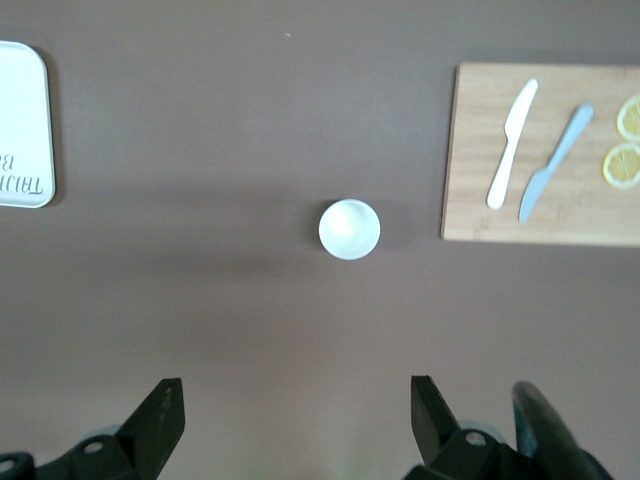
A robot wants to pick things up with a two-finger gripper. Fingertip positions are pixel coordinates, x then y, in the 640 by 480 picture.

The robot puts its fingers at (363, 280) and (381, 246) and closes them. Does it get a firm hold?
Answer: No

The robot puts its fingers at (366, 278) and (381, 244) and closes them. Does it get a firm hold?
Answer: No

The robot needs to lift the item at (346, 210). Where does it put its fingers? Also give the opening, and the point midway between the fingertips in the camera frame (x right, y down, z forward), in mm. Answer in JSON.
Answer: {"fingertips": [[317, 237], [381, 217]], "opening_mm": 90, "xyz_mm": [36, -19, 520]}

